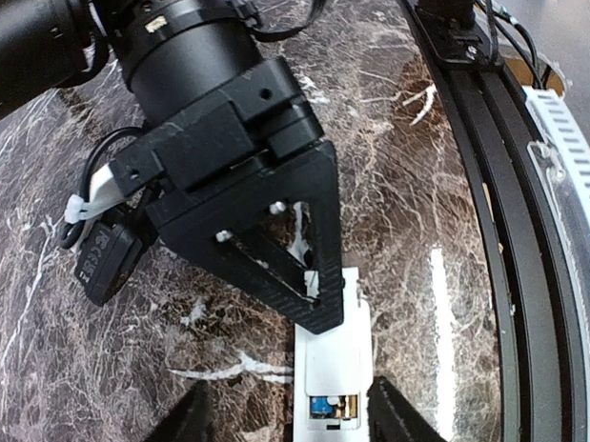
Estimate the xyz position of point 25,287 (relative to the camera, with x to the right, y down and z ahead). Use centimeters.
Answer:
(-22.9, 5.7, 20.8)

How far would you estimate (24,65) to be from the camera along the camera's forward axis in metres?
0.084

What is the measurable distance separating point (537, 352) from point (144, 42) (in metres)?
0.235

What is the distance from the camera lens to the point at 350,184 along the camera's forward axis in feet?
0.677

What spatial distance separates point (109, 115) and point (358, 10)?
0.308 m

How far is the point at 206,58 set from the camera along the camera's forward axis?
0.101m

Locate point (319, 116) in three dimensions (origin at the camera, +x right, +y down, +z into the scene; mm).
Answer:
(19, -80, 242)

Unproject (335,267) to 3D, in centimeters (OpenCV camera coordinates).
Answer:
(1.6, 1.8, 12.3)

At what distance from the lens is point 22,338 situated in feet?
0.603

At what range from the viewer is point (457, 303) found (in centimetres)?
15.9

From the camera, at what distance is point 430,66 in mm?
257

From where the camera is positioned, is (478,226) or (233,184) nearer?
(233,184)

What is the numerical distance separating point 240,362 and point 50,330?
0.154m

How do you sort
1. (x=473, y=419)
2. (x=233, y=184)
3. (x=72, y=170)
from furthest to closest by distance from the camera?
1. (x=72, y=170)
2. (x=473, y=419)
3. (x=233, y=184)

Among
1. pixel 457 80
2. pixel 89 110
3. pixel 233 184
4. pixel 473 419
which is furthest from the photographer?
pixel 89 110

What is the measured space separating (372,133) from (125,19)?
175mm

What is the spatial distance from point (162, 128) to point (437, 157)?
0.182 m

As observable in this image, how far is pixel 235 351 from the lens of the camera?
0.165 meters

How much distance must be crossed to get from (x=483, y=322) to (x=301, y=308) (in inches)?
4.04

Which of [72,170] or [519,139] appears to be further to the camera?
[72,170]

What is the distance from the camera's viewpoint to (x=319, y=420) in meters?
0.125

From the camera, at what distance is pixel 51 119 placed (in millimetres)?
335

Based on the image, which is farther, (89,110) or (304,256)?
(89,110)
